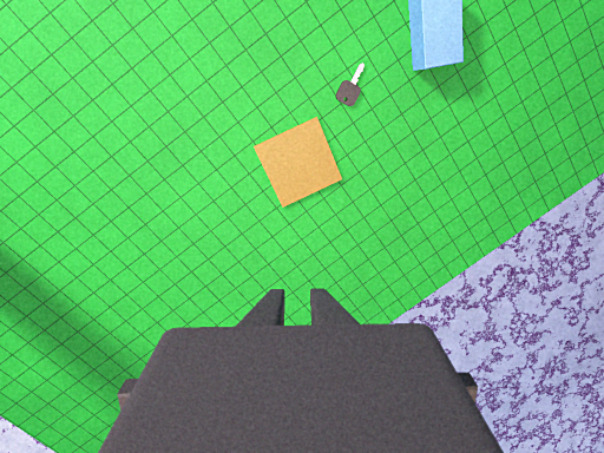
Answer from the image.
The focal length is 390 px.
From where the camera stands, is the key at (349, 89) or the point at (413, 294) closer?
key at (349, 89)
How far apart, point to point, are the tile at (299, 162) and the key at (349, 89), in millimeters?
94
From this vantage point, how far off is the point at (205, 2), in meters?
0.369
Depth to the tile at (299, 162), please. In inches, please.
16.9
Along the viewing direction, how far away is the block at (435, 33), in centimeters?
38.1
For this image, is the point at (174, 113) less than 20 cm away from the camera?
nope
